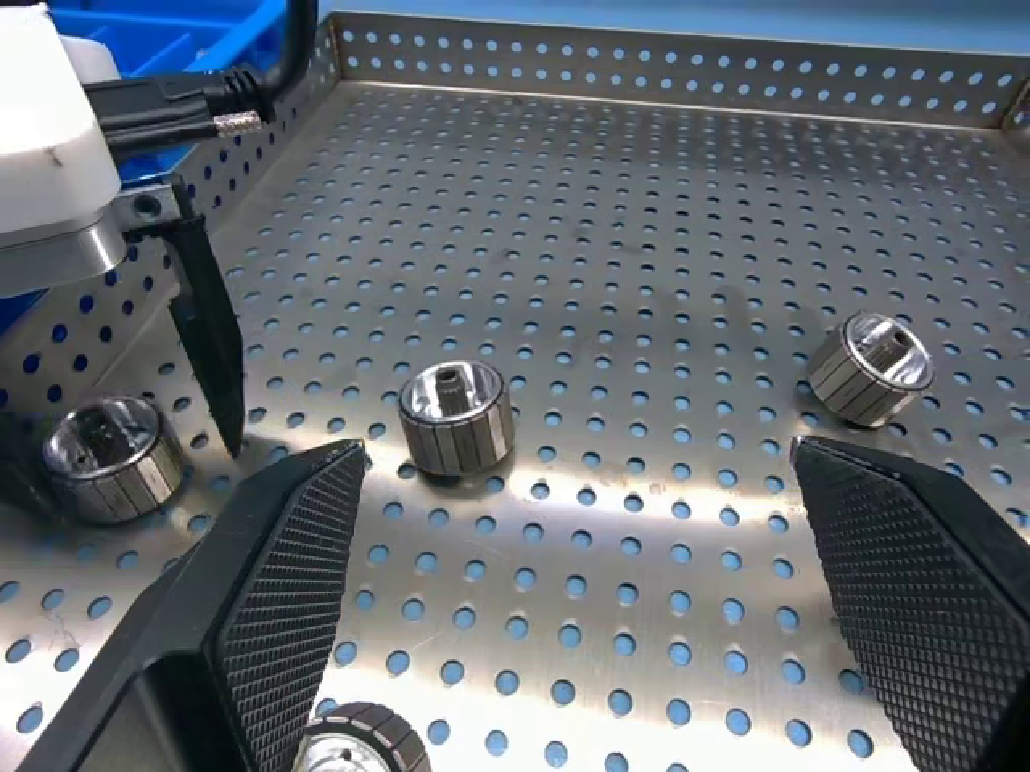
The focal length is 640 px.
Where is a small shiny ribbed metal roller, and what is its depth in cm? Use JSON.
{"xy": [456, 406], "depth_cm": 21.7}
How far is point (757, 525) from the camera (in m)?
0.215
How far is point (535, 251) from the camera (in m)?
0.316
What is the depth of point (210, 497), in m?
0.221
